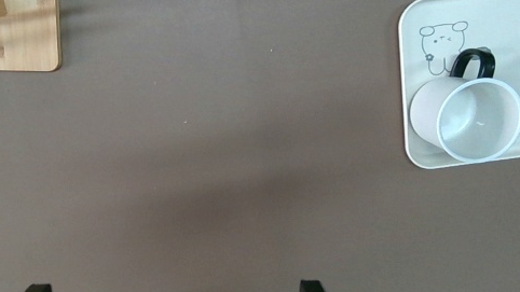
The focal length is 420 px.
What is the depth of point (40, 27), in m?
0.523
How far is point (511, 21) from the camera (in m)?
0.513
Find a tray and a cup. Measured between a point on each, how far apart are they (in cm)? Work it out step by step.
Tray: at (502, 18), depth ≈ 51.3 cm
Cup: at (471, 117), depth ≈ 54.0 cm
Difference in the image plane ≈ 12.4 cm
Depth difference = 54.0 - 51.3 = 2.7 cm
Distance = √(difference in the image plane² + depth difference²) = √(12.4² + 2.7²) = 12.7 cm
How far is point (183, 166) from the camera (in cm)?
56.2
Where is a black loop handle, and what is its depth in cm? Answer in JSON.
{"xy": [488, 64], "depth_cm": 45.5}
